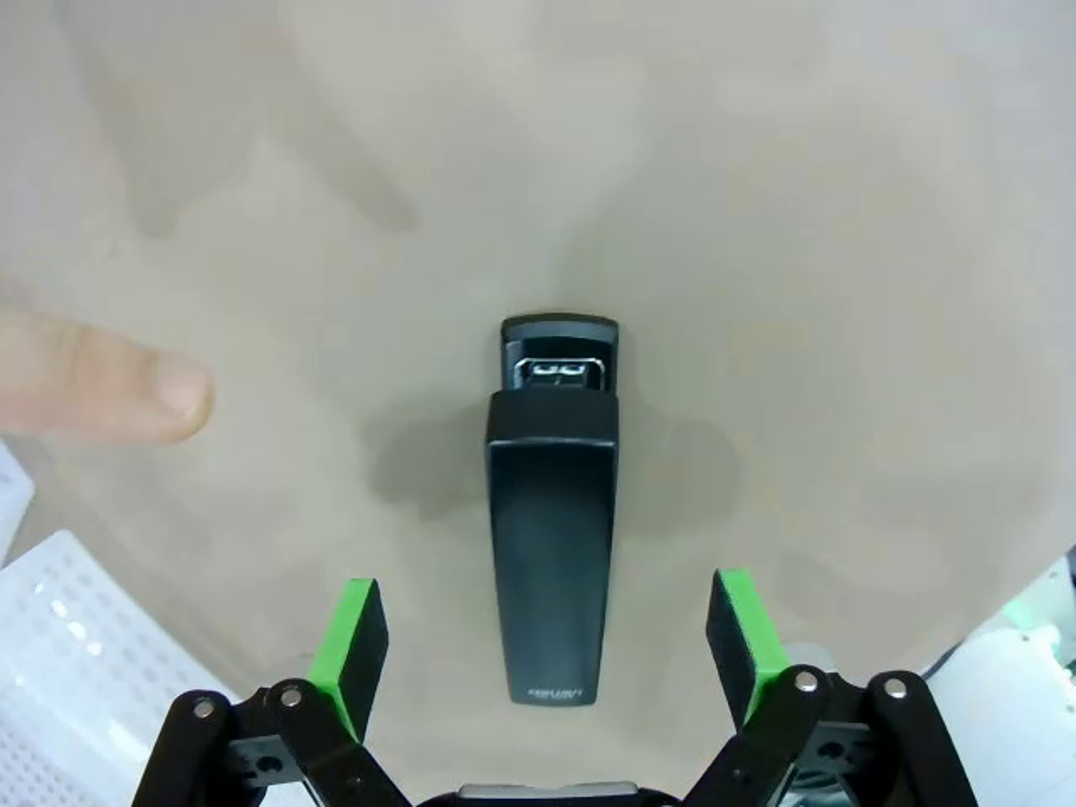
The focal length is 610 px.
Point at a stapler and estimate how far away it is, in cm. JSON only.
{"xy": [555, 538], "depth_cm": 13.6}
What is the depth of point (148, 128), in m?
0.151
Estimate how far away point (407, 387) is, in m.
0.179
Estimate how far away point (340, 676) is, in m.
0.101
